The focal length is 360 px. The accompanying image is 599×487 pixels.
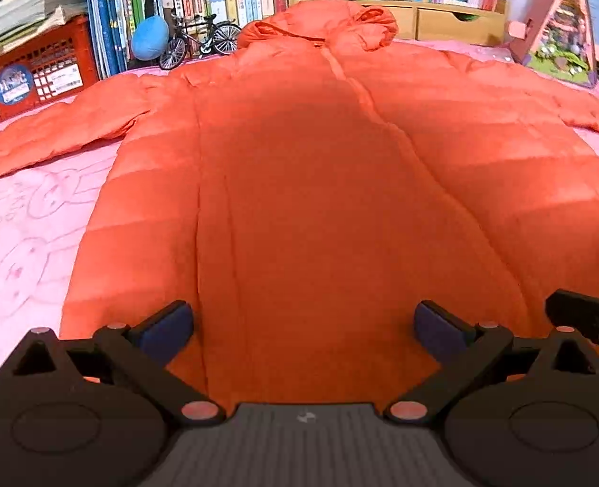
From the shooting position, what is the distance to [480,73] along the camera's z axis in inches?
15.03

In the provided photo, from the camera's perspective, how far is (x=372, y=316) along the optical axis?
15.3cm

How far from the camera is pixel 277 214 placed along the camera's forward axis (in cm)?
20.0

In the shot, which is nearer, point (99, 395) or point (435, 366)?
point (99, 395)

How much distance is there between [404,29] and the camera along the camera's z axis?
0.571 meters

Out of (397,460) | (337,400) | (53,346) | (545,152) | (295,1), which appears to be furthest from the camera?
(295,1)

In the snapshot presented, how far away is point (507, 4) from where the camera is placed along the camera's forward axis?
1.783ft

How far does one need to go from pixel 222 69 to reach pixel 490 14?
602 mm

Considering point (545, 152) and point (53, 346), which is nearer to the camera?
point (53, 346)

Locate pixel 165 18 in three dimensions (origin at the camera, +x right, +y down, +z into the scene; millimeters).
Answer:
(-241, -391, 501)

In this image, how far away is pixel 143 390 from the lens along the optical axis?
67 millimetres

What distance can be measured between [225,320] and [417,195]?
134mm

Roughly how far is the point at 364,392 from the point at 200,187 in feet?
0.532

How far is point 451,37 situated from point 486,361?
72.5 cm

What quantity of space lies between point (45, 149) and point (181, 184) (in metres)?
0.205

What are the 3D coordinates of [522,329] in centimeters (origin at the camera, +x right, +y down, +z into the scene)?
(10.8, 4.4, 14.5)

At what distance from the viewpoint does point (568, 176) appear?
0.213 m

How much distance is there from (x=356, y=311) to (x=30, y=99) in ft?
2.233

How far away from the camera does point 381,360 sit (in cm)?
14.1

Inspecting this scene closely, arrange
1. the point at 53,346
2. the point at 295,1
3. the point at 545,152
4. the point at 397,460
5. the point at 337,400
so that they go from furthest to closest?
the point at 295,1 > the point at 545,152 > the point at 337,400 > the point at 53,346 > the point at 397,460

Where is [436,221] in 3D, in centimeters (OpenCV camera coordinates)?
(7.7, -1.2, 19.1)

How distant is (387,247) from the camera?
17.9 centimetres

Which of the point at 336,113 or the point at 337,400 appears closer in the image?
the point at 337,400
